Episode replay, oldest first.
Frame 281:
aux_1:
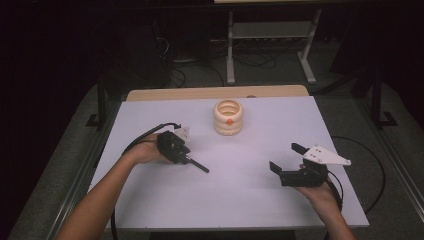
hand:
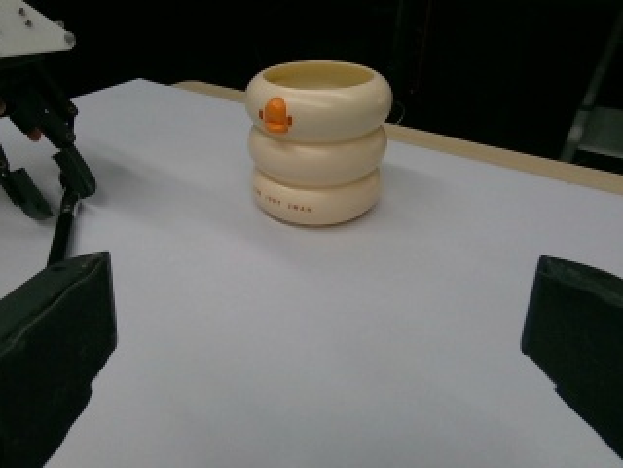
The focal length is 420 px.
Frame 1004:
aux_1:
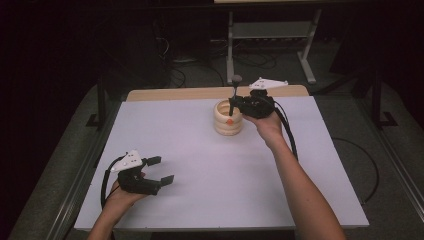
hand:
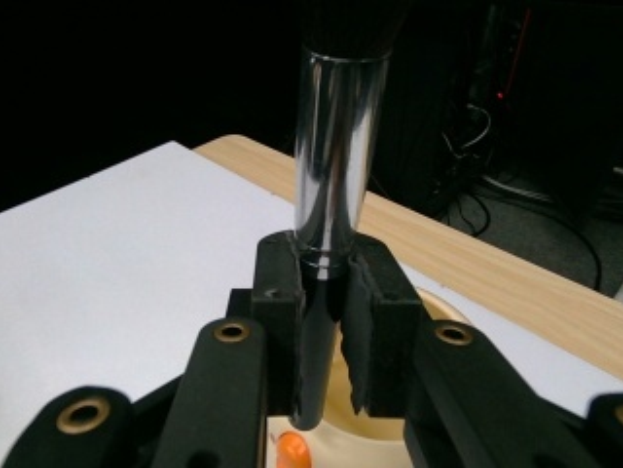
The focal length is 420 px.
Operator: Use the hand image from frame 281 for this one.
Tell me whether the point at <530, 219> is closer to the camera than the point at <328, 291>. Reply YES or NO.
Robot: NO
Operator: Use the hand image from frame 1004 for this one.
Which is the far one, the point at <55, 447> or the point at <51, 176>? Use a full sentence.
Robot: Seen from the camera, of the point at <55, 447> and the point at <51, 176> the further one is the point at <51, 176>.
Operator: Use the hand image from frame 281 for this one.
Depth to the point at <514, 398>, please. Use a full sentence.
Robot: The camera's distance to the point at <514, 398> comes out to 20.2 centimetres.
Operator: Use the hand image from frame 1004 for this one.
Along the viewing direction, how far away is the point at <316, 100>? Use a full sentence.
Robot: The distance from the camera to the point at <316, 100> is 6.8 centimetres.
